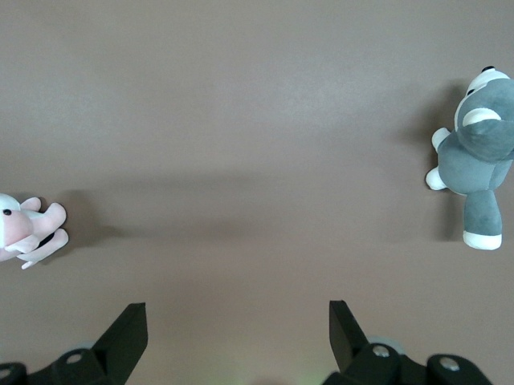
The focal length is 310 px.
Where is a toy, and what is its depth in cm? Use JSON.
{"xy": [27, 228], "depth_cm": 51.8}
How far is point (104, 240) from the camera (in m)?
0.64
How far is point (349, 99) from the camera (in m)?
0.56
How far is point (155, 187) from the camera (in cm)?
61.1
